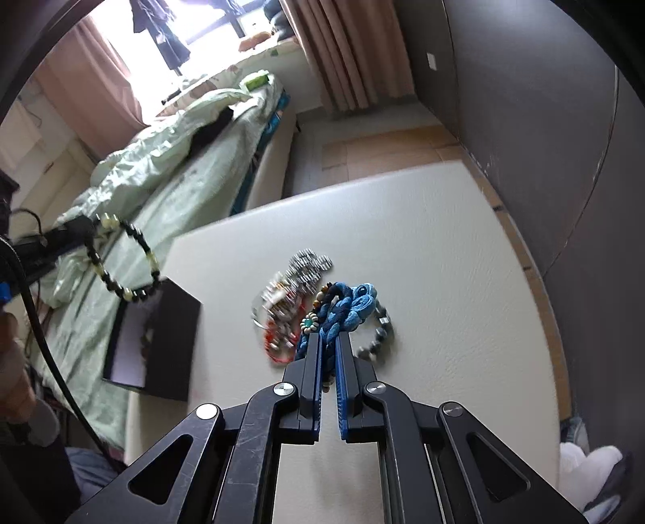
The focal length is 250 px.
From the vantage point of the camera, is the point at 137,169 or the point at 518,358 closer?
the point at 518,358

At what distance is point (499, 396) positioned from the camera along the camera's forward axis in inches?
4.71

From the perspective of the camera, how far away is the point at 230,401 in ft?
0.607

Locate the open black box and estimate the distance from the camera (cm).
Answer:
[155,334], 18.3 cm

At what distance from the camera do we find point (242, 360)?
0.204 metres

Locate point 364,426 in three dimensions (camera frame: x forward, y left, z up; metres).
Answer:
(0.061, -0.011, -0.042)

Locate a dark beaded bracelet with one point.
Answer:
(120,258)

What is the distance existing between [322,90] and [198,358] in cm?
155.6

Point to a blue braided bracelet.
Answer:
[346,308]

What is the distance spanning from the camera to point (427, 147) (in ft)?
3.144

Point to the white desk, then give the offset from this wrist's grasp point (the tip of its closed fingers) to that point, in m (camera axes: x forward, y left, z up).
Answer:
[443, 262], offset (0.058, -0.095, 0.049)

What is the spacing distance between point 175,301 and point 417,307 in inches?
8.87

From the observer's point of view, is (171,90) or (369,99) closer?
(369,99)

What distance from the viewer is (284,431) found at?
6.4 centimetres

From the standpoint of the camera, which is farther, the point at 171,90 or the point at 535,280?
the point at 171,90

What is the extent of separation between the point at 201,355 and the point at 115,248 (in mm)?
543

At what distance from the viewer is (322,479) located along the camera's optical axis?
130 millimetres

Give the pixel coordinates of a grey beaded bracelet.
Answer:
(381, 330)

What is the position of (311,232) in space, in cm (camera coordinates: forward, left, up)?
(25.7, 1.5, 4.7)

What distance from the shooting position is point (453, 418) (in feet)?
0.179

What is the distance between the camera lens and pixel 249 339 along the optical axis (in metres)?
0.213

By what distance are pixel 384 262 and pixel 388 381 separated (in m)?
0.100
